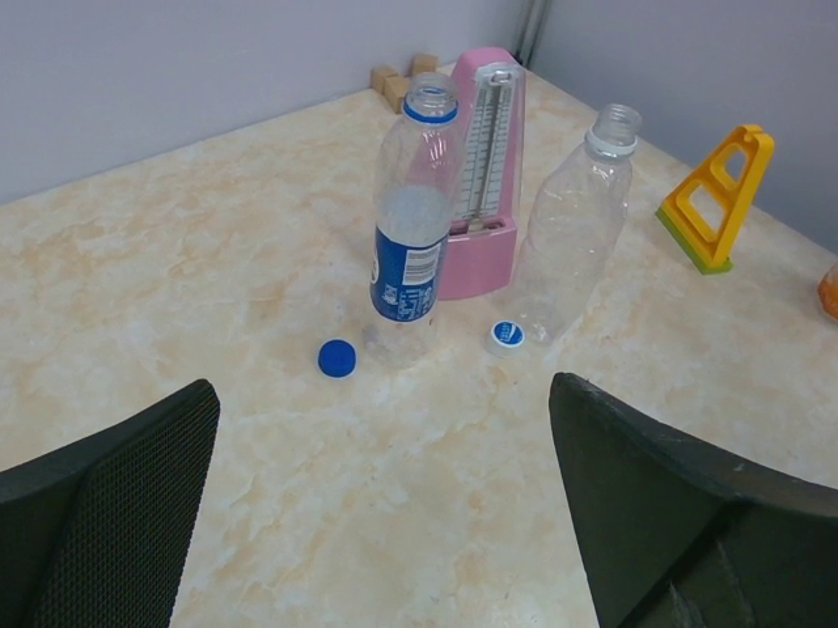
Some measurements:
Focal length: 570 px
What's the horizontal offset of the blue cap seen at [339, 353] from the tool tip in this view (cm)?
Left by 3.7 cm.
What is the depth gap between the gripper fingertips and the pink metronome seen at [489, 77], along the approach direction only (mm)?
Approx. 305 mm.
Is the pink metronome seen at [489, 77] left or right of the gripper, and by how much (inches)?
Right by 2.9 in.
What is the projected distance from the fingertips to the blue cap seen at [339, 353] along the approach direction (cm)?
Approx. 18.9 cm.
